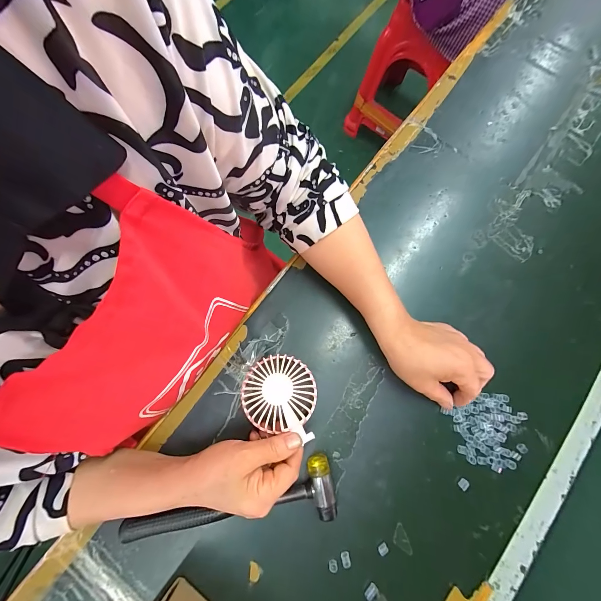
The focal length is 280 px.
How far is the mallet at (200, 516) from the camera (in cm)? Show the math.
Endpoints: (119, 527), (337, 503)
Actual size ≈ 24.9 cm
Size in pixels = √((337 - 119)² + (527 - 503)²) = 219 px
Distance = focal length · actual size / size in pixels = 280 · 24.9 / 219 = 31.8 cm
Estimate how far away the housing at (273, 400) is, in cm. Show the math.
Endpoints: (278, 354), (278, 434)
Actual size ≈ 9.1 cm
Size in pixels = 434 - 354 = 80 px
Distance = focal length · actual size / size in pixels = 280 · 9.1 / 80 = 31.9 cm
